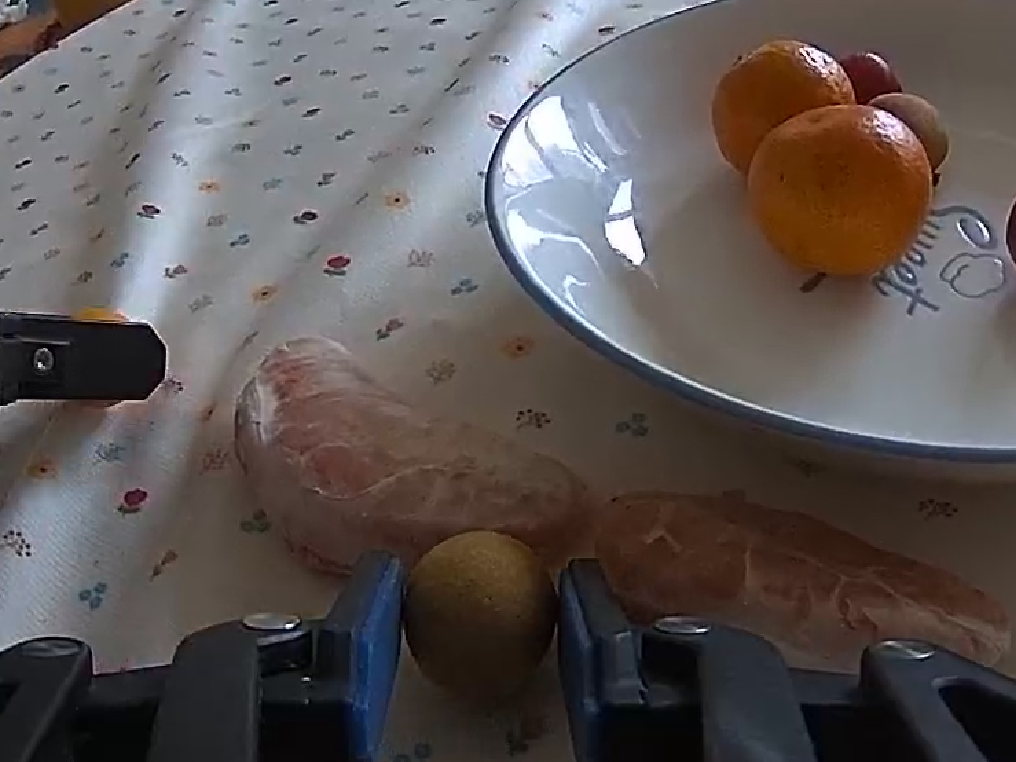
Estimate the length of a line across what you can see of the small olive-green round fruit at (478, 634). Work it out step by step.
True size ≈ 2.5 cm
Edge pixels: (475, 710), (484, 530)
Size in the image = √((484 - 475)² + (710 - 530)²) = 180 px
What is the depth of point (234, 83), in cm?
42.9
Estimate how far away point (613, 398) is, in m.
0.225
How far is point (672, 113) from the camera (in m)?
0.285
